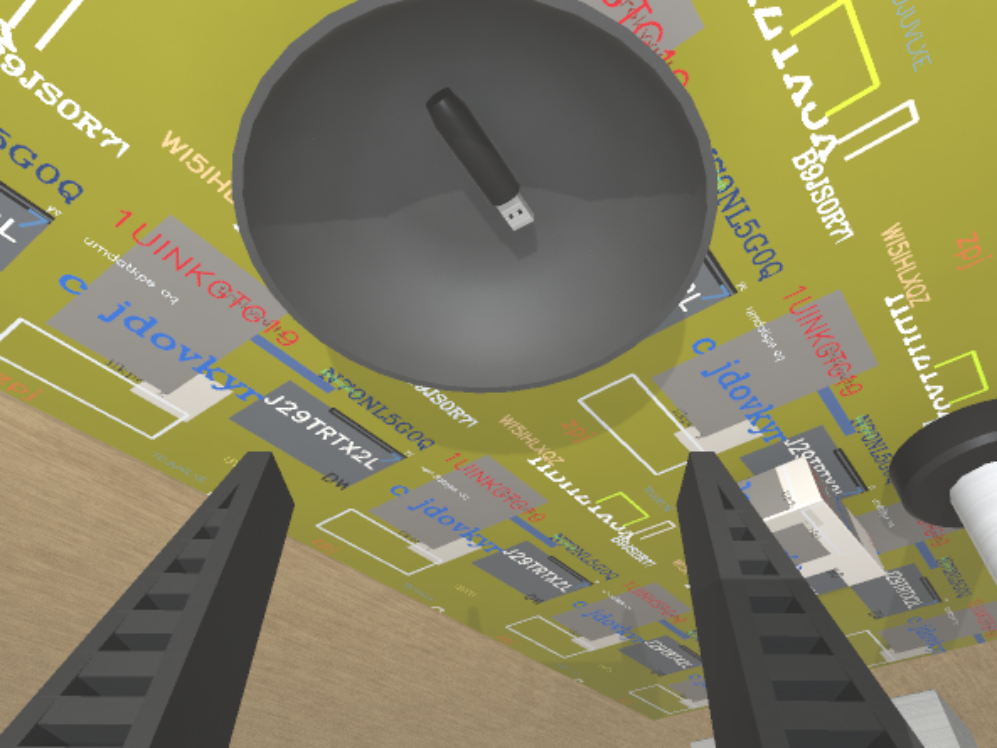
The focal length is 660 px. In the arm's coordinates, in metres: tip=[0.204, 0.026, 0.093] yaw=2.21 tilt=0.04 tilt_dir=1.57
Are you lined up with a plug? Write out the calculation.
Plug: at (479, 155)
Spot straight below the gripper: (490, 159)
Gap right in the picture: about -0.003 m
Gap up in the picture: about 0.002 m
Picture right, in the arm's axes = (cos(yaw), sin(yaw)) = (cos(2.21), sin(2.21)) = (-0.597, 0.803)
Picture up, in the arm's axes = (-sin(yaw), cos(yaw)) = (-0.803, -0.597)
Move = gap right * picture right + gap up * picture up = -0.003 * (-0.597, 0.803) + 0.002 * (-0.803, -0.597) = (0.000, -0.004) m
Goal = tip + move = (0.204, 0.026) + (0.000, -0.004) = (0.204, 0.022) m
Distance to move = sqrt(0.000^2 + (-0.004)^2) = 0.004 m
Lined up (within 0.02 m)? 0.004 < 0.02, so yes
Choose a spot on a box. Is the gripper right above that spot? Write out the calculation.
Box: at (814, 526)
Spot straight below the gripper: (490, 159)
Gap right in the picture: about 0.158 m
Gap up in the picture: about -0.208 m
Picture right, in the arm's axes = (cos(yaw), sin(yaw)) = (cos(2.21), sin(2.21)) = (-0.597, 0.803)
Picture up, in the arm's axes = (-sin(yaw), cos(yaw)) = (-0.803, -0.597)
Move = gap right * picture right + gap up * picture up = 0.158 * (-0.597, 0.803) + (-0.208) * (-0.803, -0.597) = (0.073, 0.251) m
Goal = tip + move = (0.204, 0.026) + (0.073, 0.251) = (0.277, 0.277) m
Distance to move = sqrt(0.073^2 + 0.251^2) = 0.261 m
Lined up (within 0.02 m)? 0.261 >= 0.02, so no
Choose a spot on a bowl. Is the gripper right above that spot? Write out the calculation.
Bowl: at (418, 223)
Spot straight below the gripper: (490, 159)
Gap right in the picture: about -0.027 m
Gap up in the picture: about -0.030 m
Picture right, in the arm's axes = (cos(yaw), sin(yaw)) = (cos(2.21), sin(2.21)) = (-0.597, 0.803)
Picture up, in the arm's axes = (-sin(yaw), cos(yaw)) = (-0.803, -0.597)
Move = gap right * picture right + gap up * picture up = -0.027 * (-0.597, 0.803) + (-0.030) * (-0.803, -0.597) = (0.040, -0.004) m
Goal = tip + move = (0.204, 0.026) + (0.040, -0.004) = (0.244, 0.022) m
Distance to move = sqrt(0.040^2 + (-0.004)^2) = 0.040 m
Lined up (within 0.02 m)? 0.040 >= 0.02, so no
